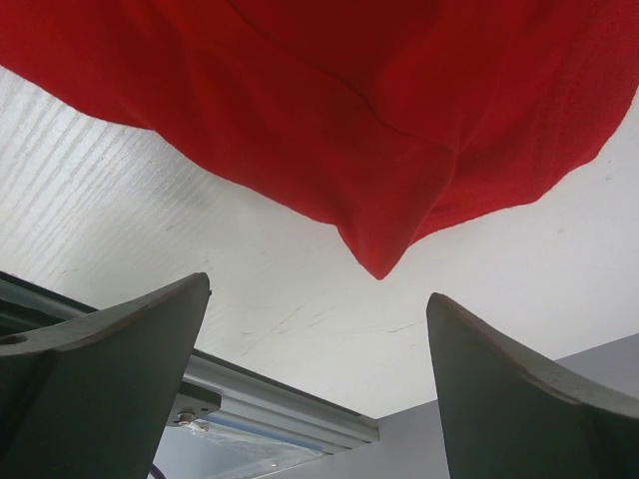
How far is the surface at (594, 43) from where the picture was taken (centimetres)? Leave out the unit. 12.3
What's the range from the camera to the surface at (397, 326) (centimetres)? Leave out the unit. 26.9
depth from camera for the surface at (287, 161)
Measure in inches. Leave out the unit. 5.6
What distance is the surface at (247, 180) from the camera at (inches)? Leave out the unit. 5.8
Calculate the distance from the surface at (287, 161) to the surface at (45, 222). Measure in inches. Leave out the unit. 4.3
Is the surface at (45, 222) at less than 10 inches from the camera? Yes
